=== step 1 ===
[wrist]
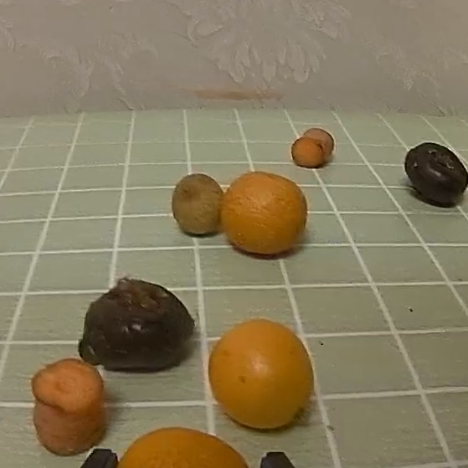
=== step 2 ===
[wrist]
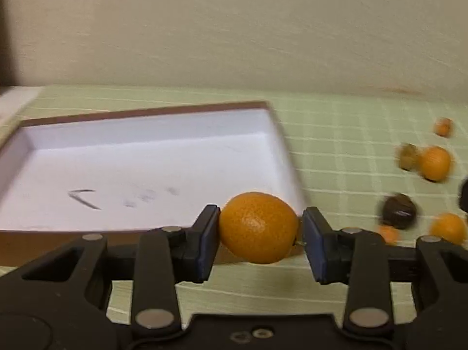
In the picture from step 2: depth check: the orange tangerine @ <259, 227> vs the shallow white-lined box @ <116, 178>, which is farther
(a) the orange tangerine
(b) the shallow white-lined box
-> (b)
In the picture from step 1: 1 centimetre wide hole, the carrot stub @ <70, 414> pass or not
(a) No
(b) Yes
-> (a)
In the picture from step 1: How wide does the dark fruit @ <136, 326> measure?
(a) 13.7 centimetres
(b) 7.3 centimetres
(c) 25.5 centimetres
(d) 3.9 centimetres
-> (d)
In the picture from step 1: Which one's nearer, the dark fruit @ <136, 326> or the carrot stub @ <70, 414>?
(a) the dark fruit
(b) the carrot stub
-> (b)
